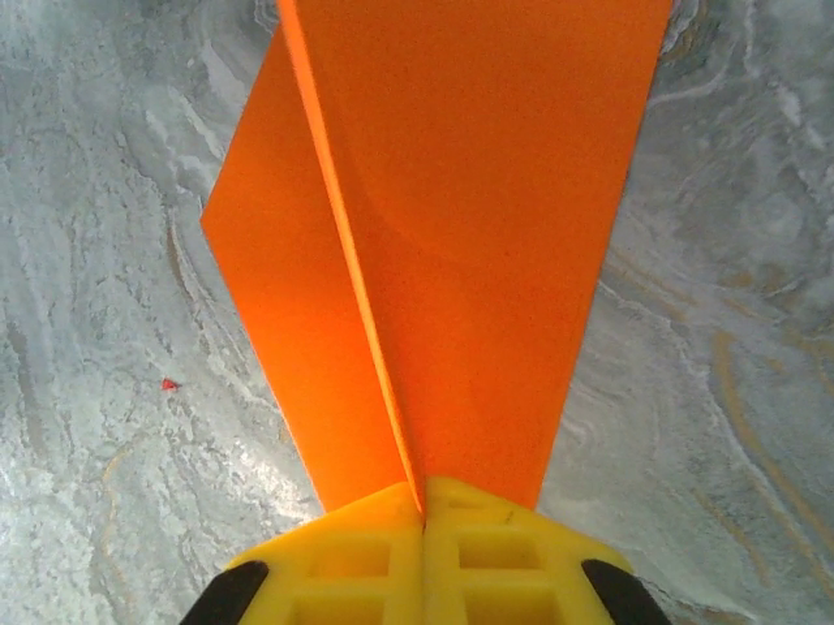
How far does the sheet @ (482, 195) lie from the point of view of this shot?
110 millimeters.
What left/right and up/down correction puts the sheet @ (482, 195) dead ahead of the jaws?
13 millimeters to the right and 48 millimeters up.
